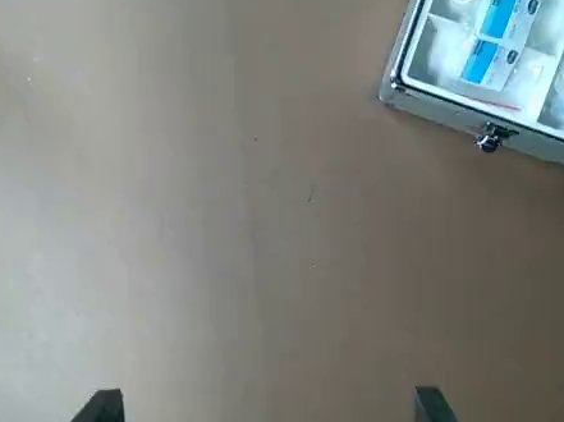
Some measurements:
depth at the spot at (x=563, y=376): 61.3 centimetres
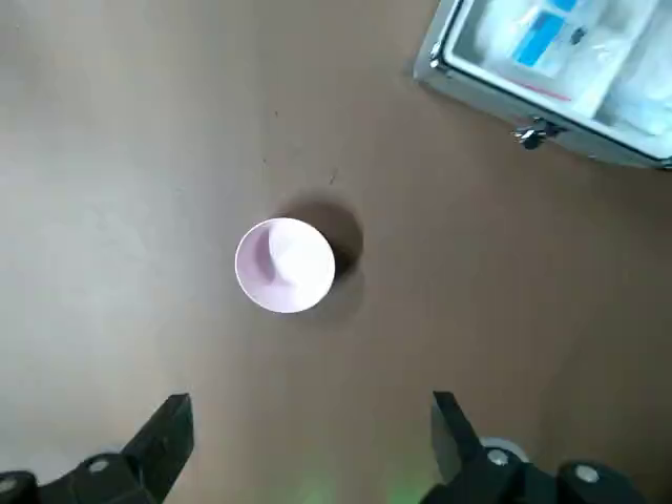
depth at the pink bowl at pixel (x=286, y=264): 52.5 centimetres
